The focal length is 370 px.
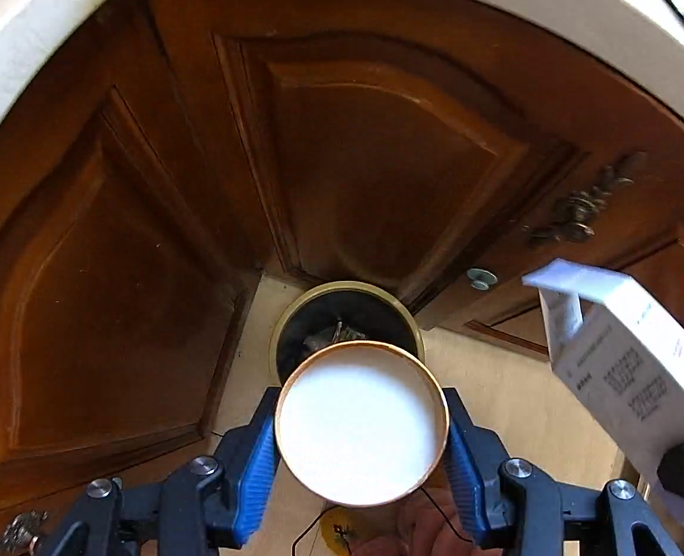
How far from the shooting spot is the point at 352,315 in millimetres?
701

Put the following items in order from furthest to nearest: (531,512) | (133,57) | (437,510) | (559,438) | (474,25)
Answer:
(559,438) → (437,510) → (133,57) → (474,25) → (531,512)

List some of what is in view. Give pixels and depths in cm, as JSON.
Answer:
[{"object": "bin", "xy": [293, 319], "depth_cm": 59.1}]

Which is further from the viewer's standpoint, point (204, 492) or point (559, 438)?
point (559, 438)

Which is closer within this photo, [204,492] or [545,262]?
[204,492]

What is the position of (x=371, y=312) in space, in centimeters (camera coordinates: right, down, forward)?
(5.3, 6.2, 65.5)

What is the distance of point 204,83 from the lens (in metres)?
0.25

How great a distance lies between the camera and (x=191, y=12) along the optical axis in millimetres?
178

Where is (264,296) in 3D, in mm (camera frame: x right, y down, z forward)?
(-171, 38, 792)

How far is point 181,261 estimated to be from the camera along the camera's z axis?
1.281ft

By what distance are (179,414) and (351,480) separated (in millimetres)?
494

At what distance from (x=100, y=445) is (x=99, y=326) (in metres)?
0.13

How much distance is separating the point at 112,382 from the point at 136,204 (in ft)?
0.56

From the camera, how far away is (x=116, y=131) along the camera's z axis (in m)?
0.21

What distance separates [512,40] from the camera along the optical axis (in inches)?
5.53

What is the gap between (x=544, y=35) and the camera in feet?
0.42

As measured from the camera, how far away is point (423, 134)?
0.24 meters

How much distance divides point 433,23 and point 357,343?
16.2 centimetres
